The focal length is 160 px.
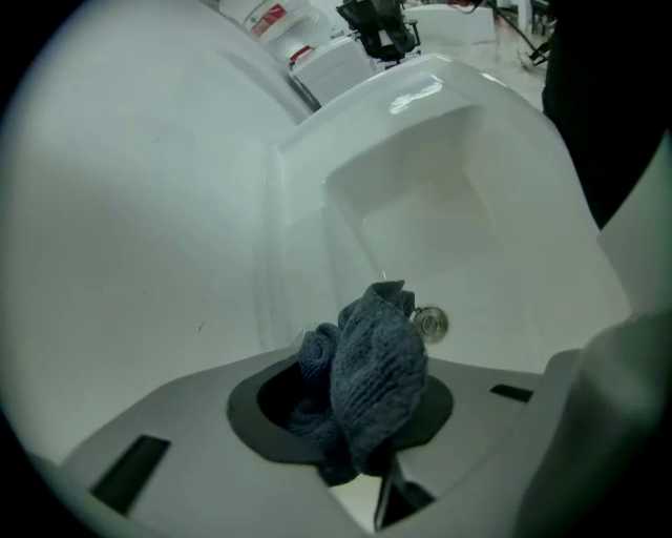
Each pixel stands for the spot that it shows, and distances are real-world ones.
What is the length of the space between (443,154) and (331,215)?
245mm

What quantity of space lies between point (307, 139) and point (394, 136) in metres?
0.202

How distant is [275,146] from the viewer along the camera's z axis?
1.134 ft

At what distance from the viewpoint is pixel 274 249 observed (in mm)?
261

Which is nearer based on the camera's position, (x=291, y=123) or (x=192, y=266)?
(x=192, y=266)

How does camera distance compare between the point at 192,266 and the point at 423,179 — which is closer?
the point at 192,266

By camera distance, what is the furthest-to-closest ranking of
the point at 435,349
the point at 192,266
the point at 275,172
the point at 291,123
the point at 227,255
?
the point at 291,123, the point at 275,172, the point at 435,349, the point at 227,255, the point at 192,266

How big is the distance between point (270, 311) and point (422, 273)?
0.909 feet

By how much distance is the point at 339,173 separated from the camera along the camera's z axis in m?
0.267

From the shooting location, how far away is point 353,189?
0.292 meters

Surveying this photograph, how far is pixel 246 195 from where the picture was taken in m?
0.255

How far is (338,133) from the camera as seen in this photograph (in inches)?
10.39

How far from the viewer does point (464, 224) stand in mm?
252

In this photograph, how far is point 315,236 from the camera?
253 millimetres

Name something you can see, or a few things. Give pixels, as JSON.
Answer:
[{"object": "bunched dark-blue cloth", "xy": [374, 368]}]

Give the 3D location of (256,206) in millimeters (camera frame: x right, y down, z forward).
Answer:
(-149, -116, 270)

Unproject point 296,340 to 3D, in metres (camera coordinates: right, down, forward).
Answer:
(-0.058, 0.109, 0.220)

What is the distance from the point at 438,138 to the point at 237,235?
37.7 centimetres
